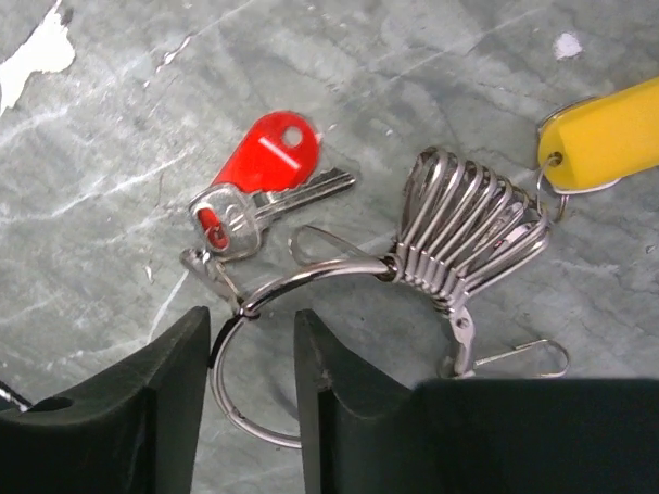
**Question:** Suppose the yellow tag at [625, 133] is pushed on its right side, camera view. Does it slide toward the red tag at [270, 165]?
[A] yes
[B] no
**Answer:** A

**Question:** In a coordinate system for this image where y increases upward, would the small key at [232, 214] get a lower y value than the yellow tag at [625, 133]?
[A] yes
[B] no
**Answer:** A

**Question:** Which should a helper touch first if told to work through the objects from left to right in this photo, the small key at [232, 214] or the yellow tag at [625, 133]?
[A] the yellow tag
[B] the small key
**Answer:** B

